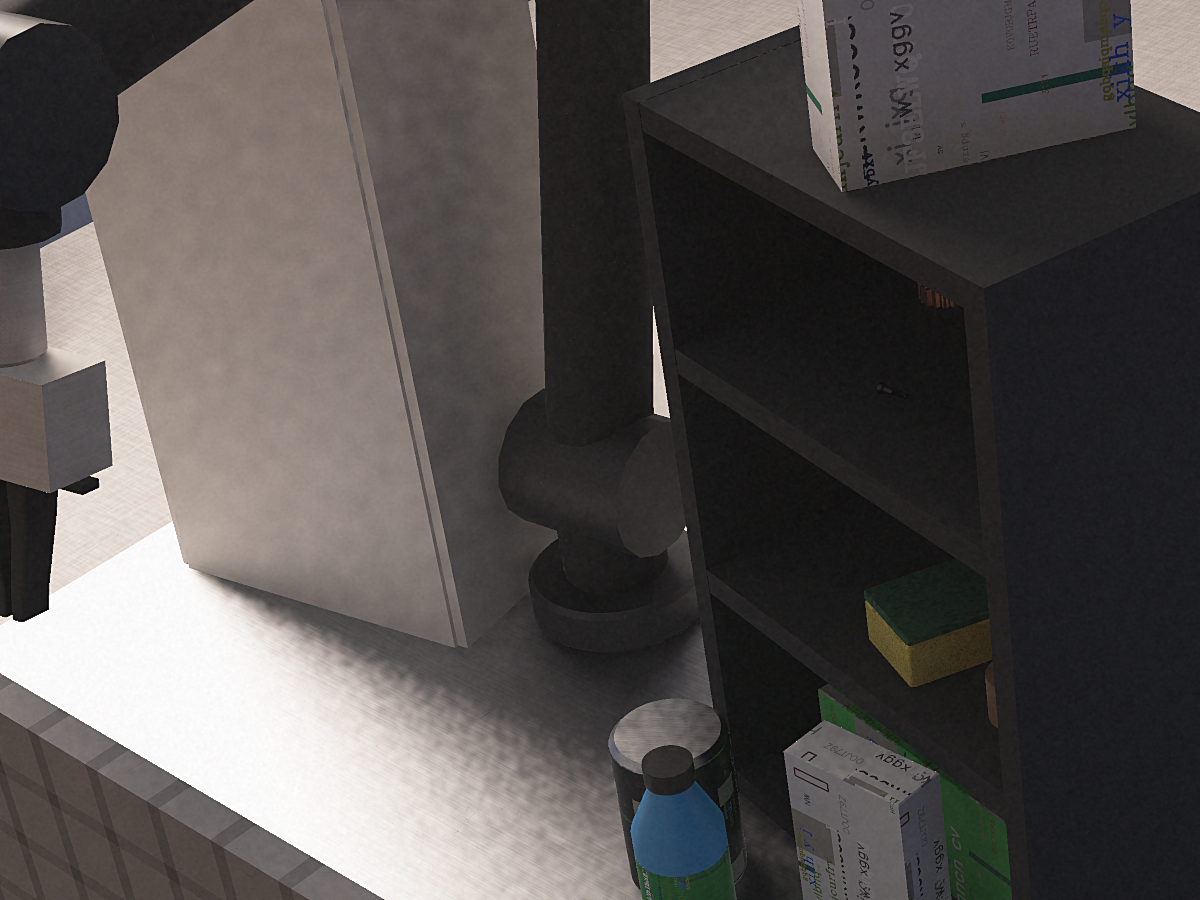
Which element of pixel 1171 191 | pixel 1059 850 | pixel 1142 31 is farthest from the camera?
pixel 1142 31

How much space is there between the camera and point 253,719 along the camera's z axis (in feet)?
6.37

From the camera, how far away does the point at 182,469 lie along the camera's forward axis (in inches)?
81.14

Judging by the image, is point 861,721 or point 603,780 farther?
point 603,780

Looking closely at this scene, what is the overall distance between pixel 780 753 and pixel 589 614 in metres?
0.20

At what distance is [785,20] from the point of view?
5116mm

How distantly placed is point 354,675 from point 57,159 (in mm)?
640

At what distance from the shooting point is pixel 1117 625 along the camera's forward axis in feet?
4.76

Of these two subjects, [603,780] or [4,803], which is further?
[603,780]

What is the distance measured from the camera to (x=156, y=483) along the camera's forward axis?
157.53 inches

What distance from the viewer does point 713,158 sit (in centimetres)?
148.9

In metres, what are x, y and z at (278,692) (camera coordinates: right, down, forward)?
(-0.230, 0.173, 1.965)

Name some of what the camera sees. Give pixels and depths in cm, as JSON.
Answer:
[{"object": "sponge", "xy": [931, 622], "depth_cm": 156.3}]

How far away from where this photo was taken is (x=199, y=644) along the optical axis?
203.1 cm

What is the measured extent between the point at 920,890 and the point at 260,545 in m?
0.69

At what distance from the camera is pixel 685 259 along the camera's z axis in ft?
5.25

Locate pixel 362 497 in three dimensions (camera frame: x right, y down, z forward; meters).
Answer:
(-0.169, 0.034, 1.953)

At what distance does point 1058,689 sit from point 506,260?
623mm
